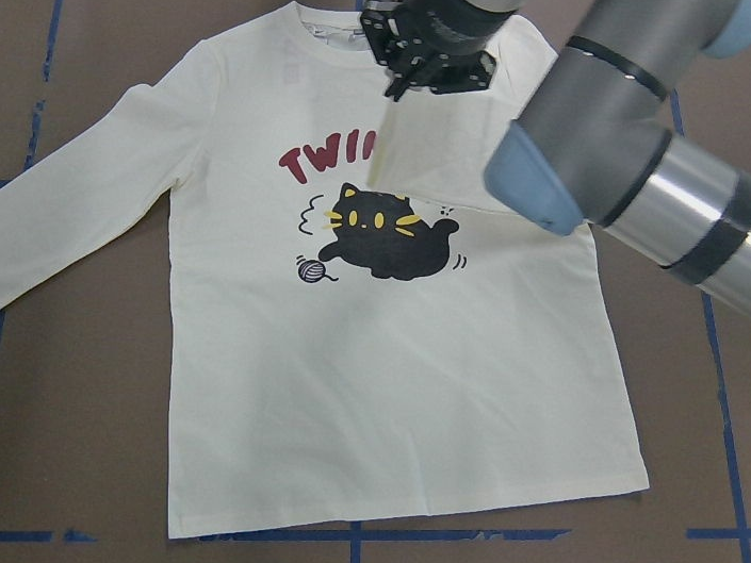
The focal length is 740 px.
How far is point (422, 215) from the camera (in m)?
0.885
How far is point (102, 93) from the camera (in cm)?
94.0
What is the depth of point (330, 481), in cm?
76.3
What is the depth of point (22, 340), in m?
0.826
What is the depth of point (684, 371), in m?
0.823
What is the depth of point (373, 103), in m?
0.937
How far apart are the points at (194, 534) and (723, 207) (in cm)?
58.3
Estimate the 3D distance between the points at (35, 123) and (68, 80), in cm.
7.0
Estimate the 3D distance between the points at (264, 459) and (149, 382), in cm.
15.5
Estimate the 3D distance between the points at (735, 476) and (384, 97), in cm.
59.3
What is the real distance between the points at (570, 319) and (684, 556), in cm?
26.6
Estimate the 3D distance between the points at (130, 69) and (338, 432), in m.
0.536
